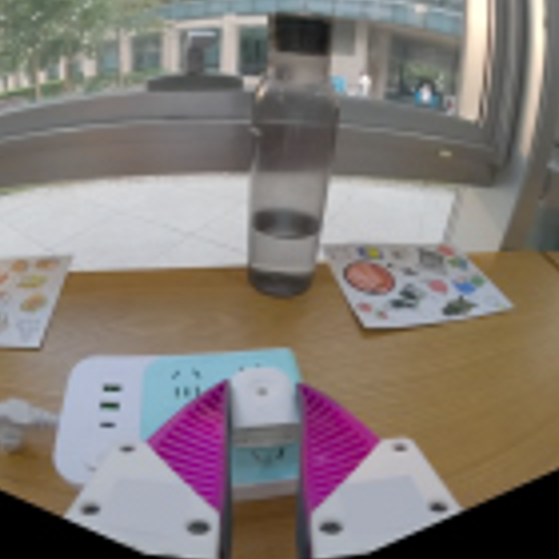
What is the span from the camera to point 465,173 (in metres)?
0.451

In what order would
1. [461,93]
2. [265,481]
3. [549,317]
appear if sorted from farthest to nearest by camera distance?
[461,93] → [549,317] → [265,481]

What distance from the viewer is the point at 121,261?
1734mm

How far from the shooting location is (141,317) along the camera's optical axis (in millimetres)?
299

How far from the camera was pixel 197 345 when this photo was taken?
281mm

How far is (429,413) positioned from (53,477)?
27.0cm

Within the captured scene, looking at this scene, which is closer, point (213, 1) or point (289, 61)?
point (289, 61)

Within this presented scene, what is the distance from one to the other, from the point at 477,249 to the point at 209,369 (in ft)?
1.639

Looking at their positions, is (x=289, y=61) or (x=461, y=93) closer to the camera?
(x=289, y=61)

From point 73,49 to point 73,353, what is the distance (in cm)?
36.3

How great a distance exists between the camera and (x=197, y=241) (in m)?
2.255

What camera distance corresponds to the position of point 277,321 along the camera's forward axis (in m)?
0.314

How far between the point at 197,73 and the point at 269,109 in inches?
6.60

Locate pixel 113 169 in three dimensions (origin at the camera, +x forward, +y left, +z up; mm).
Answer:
(360, 192, 126)

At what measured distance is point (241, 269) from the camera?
14.77 inches

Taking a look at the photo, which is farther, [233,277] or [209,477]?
[233,277]

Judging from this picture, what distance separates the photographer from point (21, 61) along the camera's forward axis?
291mm

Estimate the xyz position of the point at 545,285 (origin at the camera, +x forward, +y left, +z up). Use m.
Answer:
(0.397, -0.389, -0.019)

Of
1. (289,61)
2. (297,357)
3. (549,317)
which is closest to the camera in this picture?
(289,61)

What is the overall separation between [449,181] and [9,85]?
25.21 inches

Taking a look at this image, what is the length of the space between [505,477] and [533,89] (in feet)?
1.577

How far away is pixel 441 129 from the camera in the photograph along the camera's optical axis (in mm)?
416

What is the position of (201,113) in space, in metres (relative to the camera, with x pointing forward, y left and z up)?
(0.353, 0.086, 0.185)
